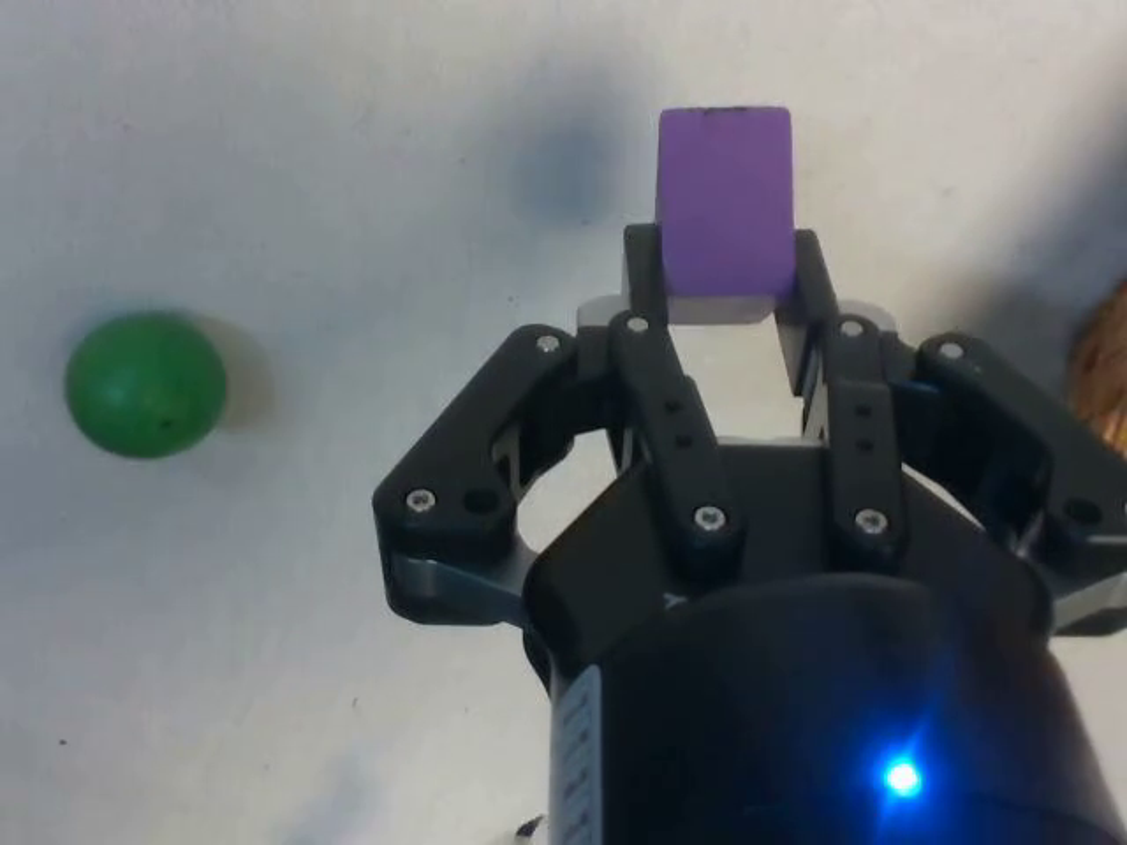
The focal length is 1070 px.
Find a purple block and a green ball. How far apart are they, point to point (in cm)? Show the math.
Purple block: pixel (726, 166), depth: about 20.9 cm
Green ball: pixel (147, 379), depth: about 30.1 cm
Offset across the image: about 15.3 cm
Depth offset = 30.1 - 20.9 = 9.2 cm
Straight-line distance = sqrt(offset across the image^2 + depth offset^2) = sqrt(15.3^2 + 9.2^2) = 17.9 cm
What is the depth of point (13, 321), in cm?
33.0
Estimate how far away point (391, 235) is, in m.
0.315
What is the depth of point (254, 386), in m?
0.349
